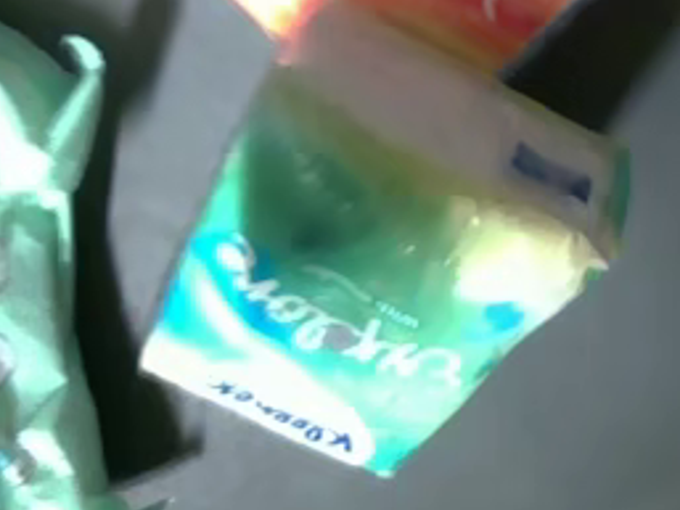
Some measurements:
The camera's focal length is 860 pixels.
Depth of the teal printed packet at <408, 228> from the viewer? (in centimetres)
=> 10.7
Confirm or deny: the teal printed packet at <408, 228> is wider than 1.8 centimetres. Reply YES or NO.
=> YES
